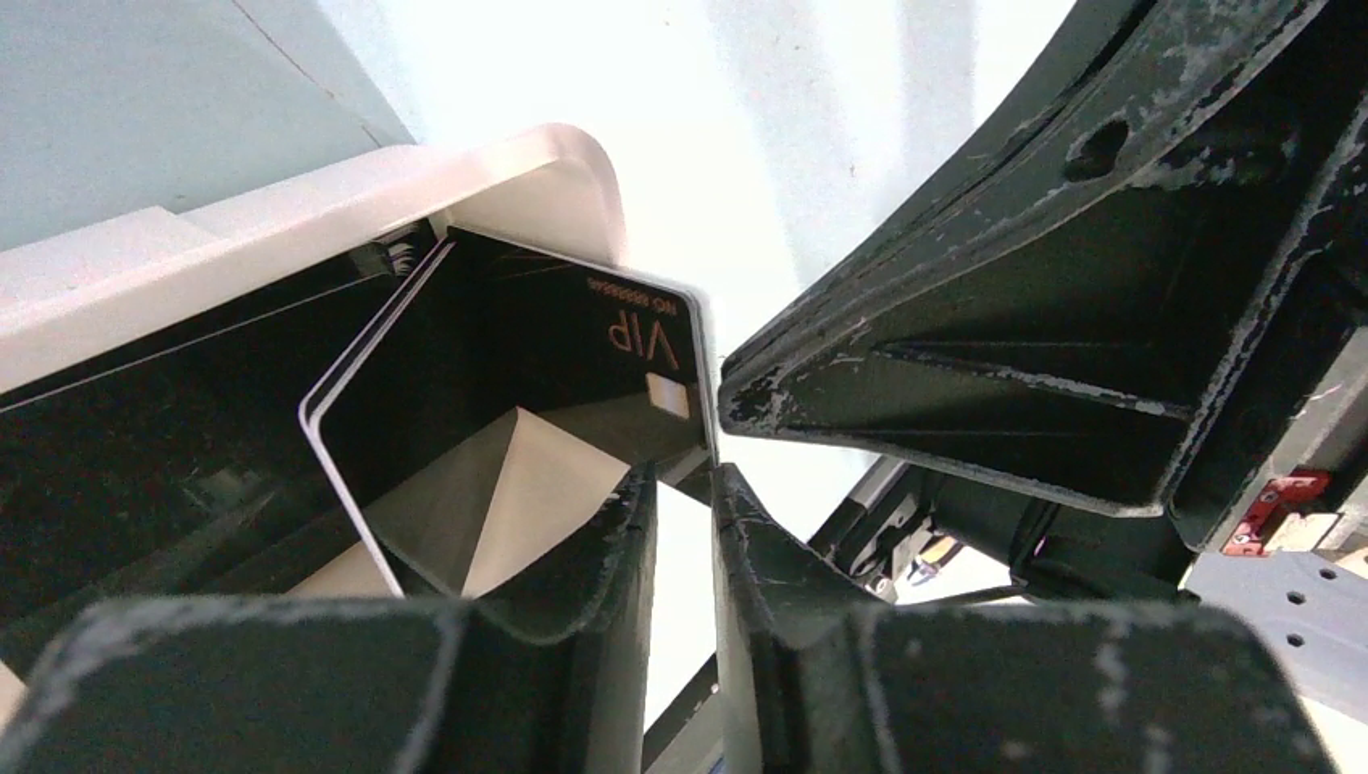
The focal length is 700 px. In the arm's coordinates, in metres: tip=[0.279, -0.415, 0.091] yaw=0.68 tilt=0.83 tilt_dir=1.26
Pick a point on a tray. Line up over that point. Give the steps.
Tray: at (323, 210)
Where the gripper would land: (629, 445)
Gap right in the image ≈ -0.054 m
Gap up in the image ≈ 0.062 m
Image right, in the arm's axes = (cos(yaw), sin(yaw)) = (cos(0.68), sin(0.68)) = (0.778, 0.629)
Image up, in the arm's axes = (-sin(yaw), cos(yaw)) = (-0.629, 0.778)
Move = gap right × image right + gap up × image up = -0.054 × (0.778, 0.629) + 0.062 × (-0.629, 0.778) = (-0.081, 0.014) m
Goal = tip + move = (0.279, -0.415) + (-0.081, 0.014) = (0.198, -0.401) m
Length of the move = √((-0.081)² + 0.014²) = 0.082 m
Lined up before the move (within 0.02 m)? 0.082 ≥ 0.02, so no
